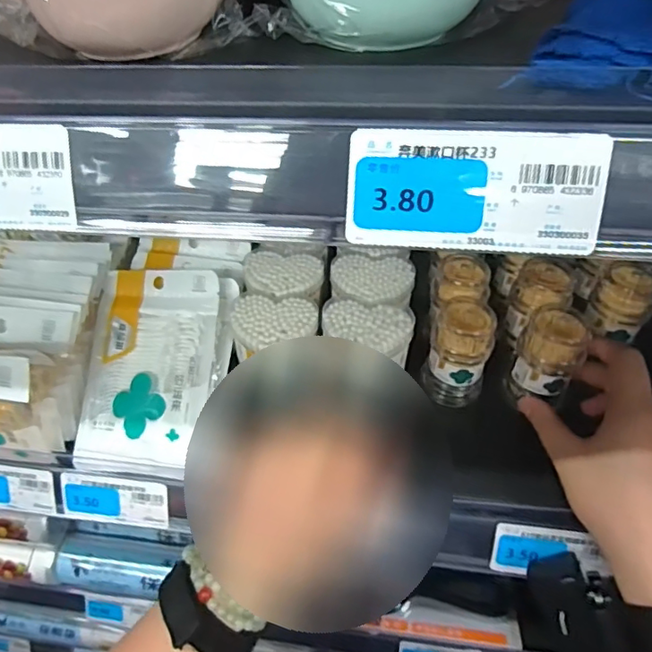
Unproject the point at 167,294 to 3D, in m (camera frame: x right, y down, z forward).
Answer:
(-0.123, -0.026, 0.403)

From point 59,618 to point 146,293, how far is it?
645 mm

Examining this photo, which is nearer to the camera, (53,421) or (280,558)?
(280,558)

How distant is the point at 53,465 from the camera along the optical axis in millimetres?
385

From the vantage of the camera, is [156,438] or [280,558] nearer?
[280,558]

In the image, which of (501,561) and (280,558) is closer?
(280,558)

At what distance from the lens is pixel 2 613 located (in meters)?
0.793

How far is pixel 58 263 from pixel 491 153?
0.342m

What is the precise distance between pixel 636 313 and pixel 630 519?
0.159 m

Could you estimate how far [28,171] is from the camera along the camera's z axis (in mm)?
184

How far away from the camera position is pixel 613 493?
0.335 m

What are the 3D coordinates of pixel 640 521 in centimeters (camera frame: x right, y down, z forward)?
(16.8, 10.3, 32.4)

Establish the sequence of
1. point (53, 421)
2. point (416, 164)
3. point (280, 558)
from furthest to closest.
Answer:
1. point (53, 421)
2. point (280, 558)
3. point (416, 164)

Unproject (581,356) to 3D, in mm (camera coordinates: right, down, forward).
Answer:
(172, 18, 392)

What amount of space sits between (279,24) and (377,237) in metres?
0.102

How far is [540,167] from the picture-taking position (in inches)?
6.88

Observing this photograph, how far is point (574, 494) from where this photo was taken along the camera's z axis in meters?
0.356

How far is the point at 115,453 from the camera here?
0.382 m

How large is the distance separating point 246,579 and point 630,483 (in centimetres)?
22.5

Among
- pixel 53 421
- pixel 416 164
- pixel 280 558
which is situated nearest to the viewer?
pixel 416 164

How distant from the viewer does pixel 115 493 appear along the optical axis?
0.390m

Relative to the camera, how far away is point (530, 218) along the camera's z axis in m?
0.181

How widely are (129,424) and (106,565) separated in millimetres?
288
